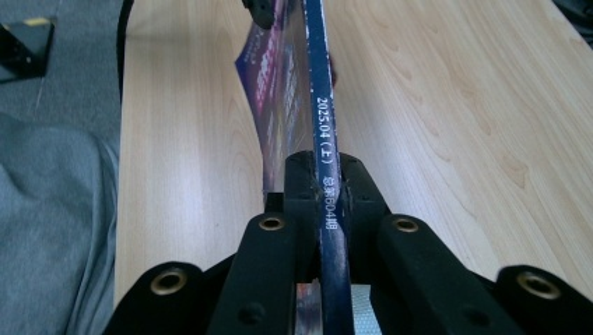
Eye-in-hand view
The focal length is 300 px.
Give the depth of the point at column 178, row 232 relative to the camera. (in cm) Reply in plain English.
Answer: In camera coordinates, the point at column 178, row 232 has a depth of 31cm.
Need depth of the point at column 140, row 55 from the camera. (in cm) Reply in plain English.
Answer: The range from the camera to the point at column 140, row 55 is 42cm.
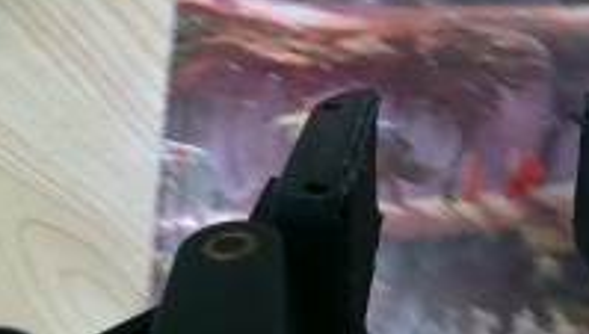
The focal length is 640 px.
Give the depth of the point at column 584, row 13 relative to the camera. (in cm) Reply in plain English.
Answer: In camera coordinates, the point at column 584, row 13 has a depth of 14cm.
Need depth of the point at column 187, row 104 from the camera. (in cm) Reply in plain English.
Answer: The range from the camera to the point at column 187, row 104 is 17cm.
